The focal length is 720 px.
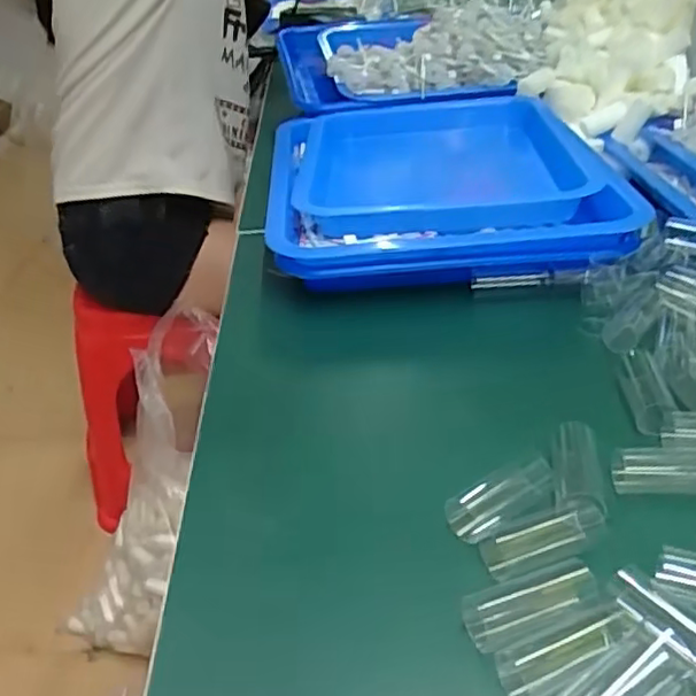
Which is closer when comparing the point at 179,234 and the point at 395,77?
the point at 395,77

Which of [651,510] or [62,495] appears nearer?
[651,510]

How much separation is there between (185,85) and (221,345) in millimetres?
675

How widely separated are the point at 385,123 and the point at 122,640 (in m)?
0.845

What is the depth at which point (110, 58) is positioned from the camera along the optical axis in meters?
1.013

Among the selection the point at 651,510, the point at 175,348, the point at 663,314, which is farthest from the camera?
the point at 175,348

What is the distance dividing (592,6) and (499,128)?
0.289 meters

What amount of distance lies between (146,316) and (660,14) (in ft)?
2.589

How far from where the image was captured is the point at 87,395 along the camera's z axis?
1.218 meters

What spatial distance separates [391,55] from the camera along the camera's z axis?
0.802m

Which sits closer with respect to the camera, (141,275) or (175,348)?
(141,275)

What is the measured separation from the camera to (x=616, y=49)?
77.3 cm

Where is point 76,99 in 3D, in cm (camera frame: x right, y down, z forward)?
(-40.8, -37.4, 108.3)

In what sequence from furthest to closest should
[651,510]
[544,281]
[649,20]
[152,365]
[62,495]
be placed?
[62,495], [152,365], [649,20], [544,281], [651,510]

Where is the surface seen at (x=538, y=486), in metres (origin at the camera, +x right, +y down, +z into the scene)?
(0.086, 0.063, 0.328)

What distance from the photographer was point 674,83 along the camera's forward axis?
0.695 metres

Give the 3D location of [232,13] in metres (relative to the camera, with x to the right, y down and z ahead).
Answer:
(-0.165, -0.478, 1.029)

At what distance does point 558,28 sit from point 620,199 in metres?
0.445

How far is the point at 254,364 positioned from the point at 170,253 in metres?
0.601

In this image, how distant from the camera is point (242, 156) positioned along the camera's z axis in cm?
116.6

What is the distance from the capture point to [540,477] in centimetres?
32.9

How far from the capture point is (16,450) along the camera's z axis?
156.8cm

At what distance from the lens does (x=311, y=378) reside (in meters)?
0.441
